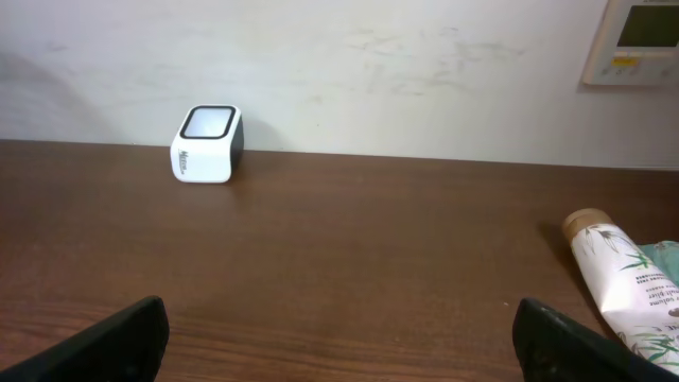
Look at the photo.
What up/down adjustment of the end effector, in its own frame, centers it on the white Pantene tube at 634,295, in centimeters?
Down by 14 centimeters
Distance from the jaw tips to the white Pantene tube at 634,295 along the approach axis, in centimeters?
Around 16 centimeters
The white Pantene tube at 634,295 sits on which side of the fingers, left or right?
Right
